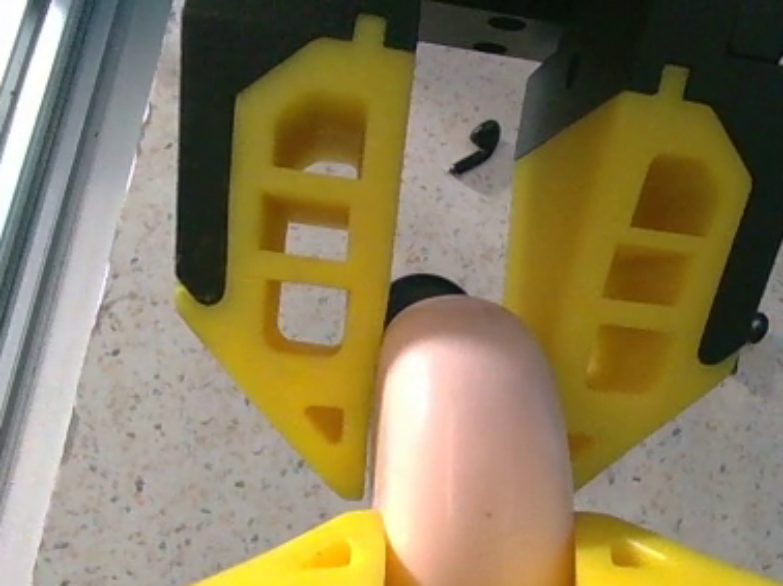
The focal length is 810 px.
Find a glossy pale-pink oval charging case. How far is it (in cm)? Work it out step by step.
Location: (462, 415)
Edges: (371, 492), (572, 492)
Size in the image = 572 - 371 = 201 px
Real size ~ 2.1 cm
Depth = focal length * real size / size in the image = 810 * 2.1 / 201 = 8.5 cm
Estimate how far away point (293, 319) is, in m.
0.346
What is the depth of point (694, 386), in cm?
10.8
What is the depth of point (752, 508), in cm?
36.1
